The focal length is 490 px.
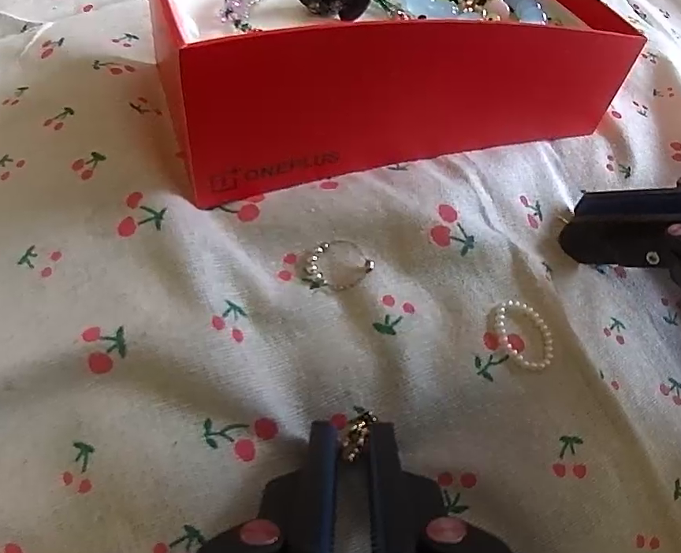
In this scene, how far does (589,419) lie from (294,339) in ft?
0.285

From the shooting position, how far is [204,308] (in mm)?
122

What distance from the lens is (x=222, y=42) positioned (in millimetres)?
101

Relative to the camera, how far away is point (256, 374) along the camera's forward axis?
0.385 feet

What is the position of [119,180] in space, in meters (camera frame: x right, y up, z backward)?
(-0.068, 0.031, -0.137)

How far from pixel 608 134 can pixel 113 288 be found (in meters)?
0.213

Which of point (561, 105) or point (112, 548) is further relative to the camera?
point (561, 105)

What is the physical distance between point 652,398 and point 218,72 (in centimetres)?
15.7

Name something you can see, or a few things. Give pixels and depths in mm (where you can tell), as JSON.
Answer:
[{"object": "small gold earring", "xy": [356, 436], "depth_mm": 114}, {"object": "pearl ring", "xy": [521, 338]}, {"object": "thin wire ring", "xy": [340, 265]}]

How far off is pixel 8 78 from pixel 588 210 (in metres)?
0.240

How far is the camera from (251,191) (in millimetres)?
147

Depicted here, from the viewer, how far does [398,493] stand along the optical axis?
0.085 meters

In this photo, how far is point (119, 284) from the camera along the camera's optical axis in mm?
121

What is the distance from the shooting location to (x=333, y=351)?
126 mm

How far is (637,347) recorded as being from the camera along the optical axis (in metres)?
0.139

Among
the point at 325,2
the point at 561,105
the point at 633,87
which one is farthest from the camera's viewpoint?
the point at 633,87

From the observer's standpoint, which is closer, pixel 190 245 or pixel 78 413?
pixel 78 413

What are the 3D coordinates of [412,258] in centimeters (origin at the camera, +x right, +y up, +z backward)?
(2.1, 0.5, -14.4)
